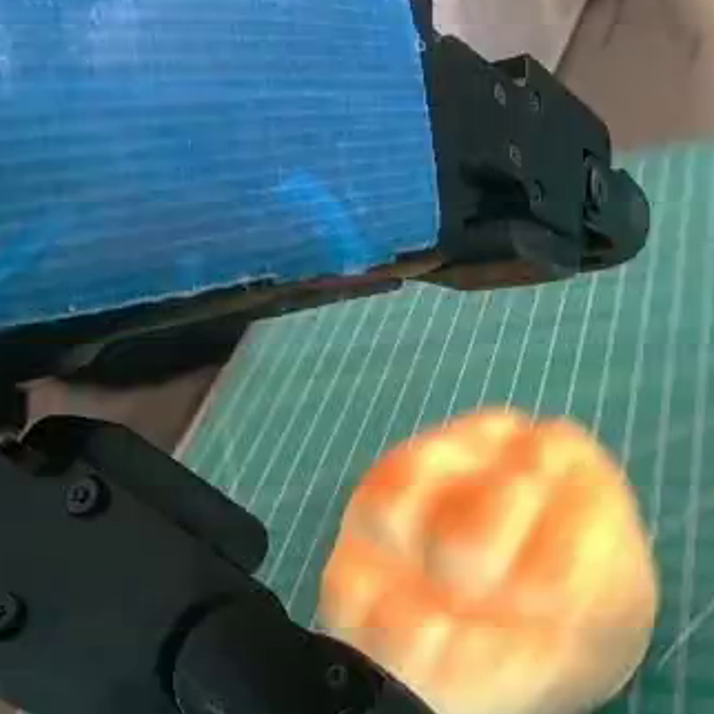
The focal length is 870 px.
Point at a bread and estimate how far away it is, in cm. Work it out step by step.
Location: (491, 573)
Opposite edges: (378, 461), (626, 679)
Apparent size = √((626 − 378)² + (679 − 461)²) = 330 px
Physical size ≈ 7.3 cm
Distance from the camera = focal length × physical size / apparent size = 870 × 7.3 / 330 = 19.2 cm
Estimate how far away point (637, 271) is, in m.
0.305
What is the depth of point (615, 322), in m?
0.289
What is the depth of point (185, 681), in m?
0.089
